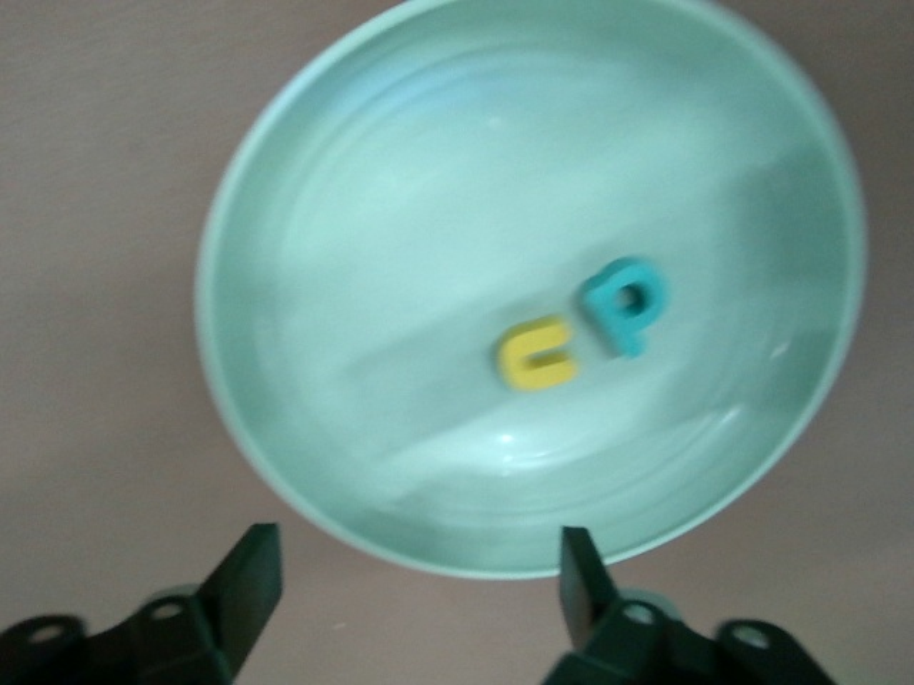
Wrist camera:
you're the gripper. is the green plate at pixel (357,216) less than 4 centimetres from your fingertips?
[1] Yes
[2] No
2
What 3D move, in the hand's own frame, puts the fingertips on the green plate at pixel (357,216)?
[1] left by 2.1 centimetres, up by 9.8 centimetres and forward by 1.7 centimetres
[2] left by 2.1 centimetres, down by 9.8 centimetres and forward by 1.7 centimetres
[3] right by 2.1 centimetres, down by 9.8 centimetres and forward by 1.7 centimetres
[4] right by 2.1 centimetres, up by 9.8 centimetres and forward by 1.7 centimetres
1
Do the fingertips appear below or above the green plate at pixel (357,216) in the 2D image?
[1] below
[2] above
1
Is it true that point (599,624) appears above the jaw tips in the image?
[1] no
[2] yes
1
